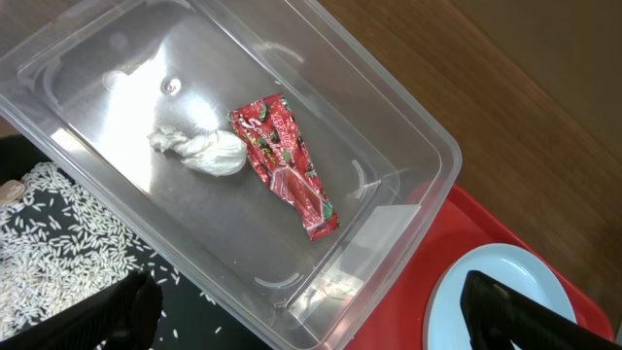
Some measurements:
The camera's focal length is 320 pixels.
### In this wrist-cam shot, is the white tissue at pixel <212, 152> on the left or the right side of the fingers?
left

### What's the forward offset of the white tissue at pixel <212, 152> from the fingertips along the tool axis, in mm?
157

